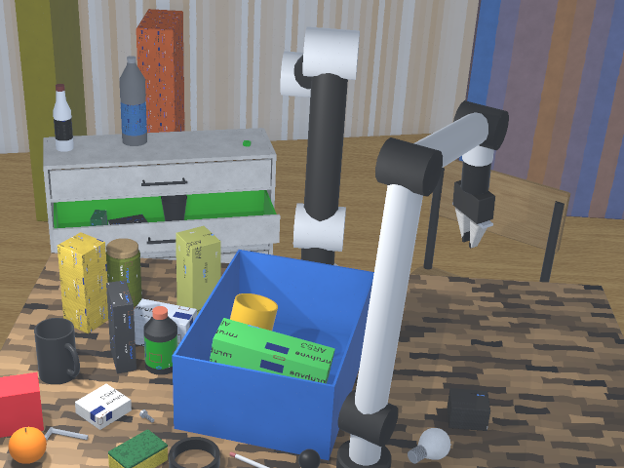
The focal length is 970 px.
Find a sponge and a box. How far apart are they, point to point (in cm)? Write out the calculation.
Sponge: pixel (139, 452), depth ~ 172.1 cm
Box: pixel (197, 266), depth ~ 205.0 cm
Gap across the image ~ 32.4 cm
Depth gap = 205.0 - 172.1 = 32.9 cm
Distance = sqrt(gap across the image**2 + depth gap**2) = sqrt(32.4**2 + 32.9**2) = 46.2 cm
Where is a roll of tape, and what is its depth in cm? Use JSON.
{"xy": [194, 445], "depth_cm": 178.5}
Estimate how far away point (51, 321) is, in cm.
194.1
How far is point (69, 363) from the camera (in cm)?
192.4
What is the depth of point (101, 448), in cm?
178.1
